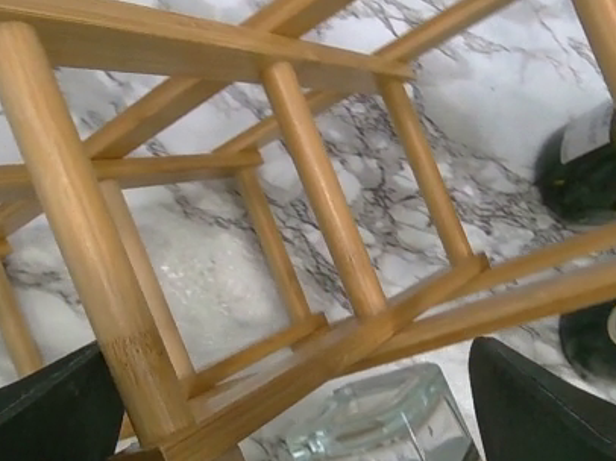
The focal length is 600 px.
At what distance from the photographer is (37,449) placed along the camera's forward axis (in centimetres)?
10.0

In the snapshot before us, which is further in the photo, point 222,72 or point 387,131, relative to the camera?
point 387,131

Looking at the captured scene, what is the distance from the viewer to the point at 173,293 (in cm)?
35.7

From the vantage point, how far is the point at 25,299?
34.1cm

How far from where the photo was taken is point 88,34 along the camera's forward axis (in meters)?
0.139

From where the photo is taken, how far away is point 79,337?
0.343 meters

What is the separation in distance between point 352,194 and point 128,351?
0.908 feet

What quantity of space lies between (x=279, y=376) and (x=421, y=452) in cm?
10.2

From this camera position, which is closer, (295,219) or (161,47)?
(161,47)

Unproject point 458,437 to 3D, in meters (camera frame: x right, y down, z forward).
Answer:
(0.065, 0.090, 0.249)

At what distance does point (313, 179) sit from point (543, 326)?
27.3 centimetres

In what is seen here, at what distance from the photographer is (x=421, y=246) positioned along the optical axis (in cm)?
39.1

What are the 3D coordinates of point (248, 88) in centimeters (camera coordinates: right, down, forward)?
(-3.8, -9.0, 38.8)

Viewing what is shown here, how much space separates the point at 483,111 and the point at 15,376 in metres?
0.341

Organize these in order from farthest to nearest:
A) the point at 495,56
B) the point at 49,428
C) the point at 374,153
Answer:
the point at 495,56 → the point at 374,153 → the point at 49,428

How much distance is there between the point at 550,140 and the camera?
417mm

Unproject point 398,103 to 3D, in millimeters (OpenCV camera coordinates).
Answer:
(42, -58, 277)

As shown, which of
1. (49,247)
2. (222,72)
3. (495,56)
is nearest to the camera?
(222,72)

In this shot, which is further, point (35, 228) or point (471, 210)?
point (471, 210)

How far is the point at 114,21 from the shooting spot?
14.2 cm

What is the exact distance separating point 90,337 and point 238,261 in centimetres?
9.7

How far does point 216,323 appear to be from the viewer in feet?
1.177

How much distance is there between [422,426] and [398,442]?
0.013m
